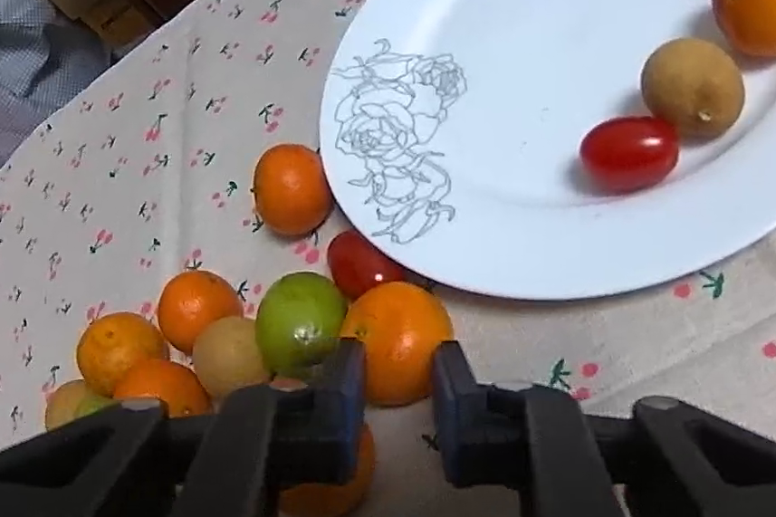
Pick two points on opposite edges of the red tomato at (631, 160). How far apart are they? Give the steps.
Actual size ≈ 2.0 cm
Opposite edges: (623, 117), (637, 191)
Apparent size = √((637 - 623)² + (191 - 117)²) = 75 px
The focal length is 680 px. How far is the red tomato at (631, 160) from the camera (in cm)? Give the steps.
Distance from the camera = focal length × actual size / apparent size = 680 × 2.0 / 75 = 18.1 cm
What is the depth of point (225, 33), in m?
0.353
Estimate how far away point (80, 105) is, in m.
0.408
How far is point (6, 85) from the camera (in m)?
0.579
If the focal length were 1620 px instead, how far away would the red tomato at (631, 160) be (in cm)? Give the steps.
Distance from the camera = focal length × actual size / apparent size = 1620 × 2.0 / 75 = 43.2 cm
